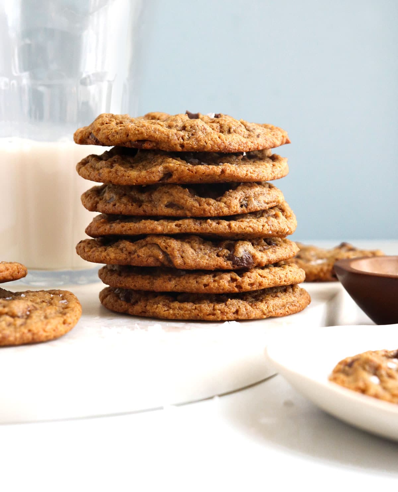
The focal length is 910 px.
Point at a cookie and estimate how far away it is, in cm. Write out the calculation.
Pixel: (186, 253)
Edges: (76, 249), (295, 253)
Size in pixels = √((295 − 76)² + (253 − 249)²) = 219 px
Physical size ≈ 8.5 cm
Distance from the camera = focal length × physical size / size in pixels = 910 × 8.5 / 219 = 35.3 cm
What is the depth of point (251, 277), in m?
0.356
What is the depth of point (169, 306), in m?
0.360
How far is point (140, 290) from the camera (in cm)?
37.2
